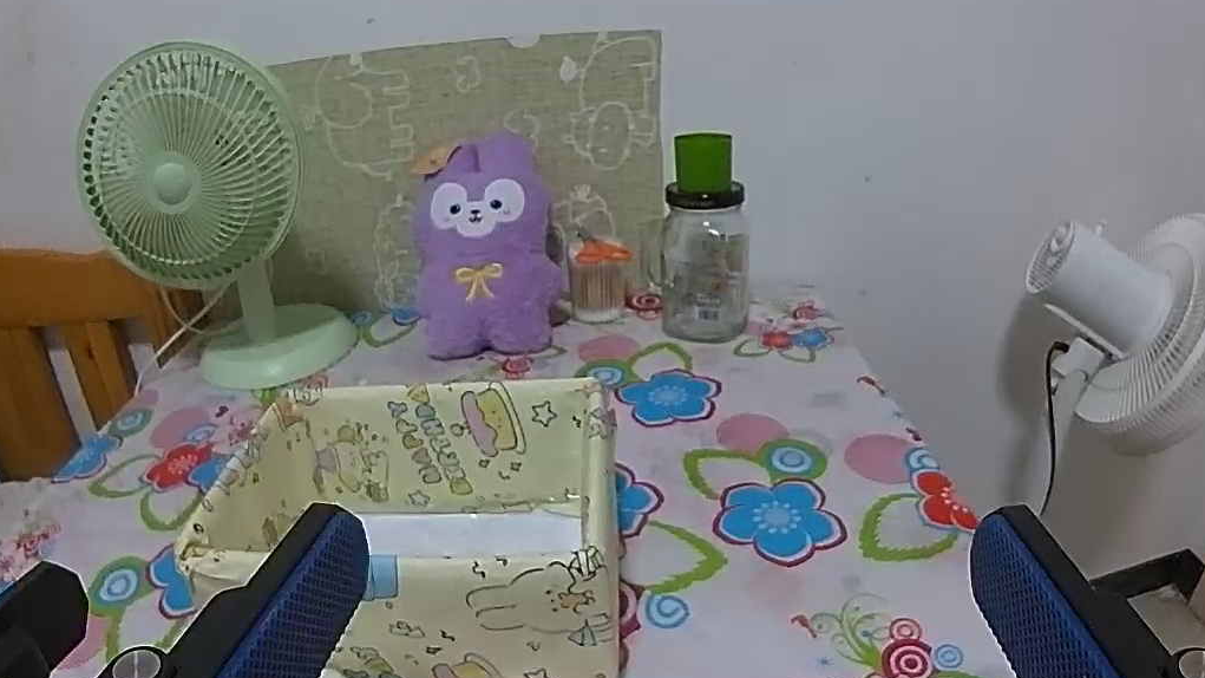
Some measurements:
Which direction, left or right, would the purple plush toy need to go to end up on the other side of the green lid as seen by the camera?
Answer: right
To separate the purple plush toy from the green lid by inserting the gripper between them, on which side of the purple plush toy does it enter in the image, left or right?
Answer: right
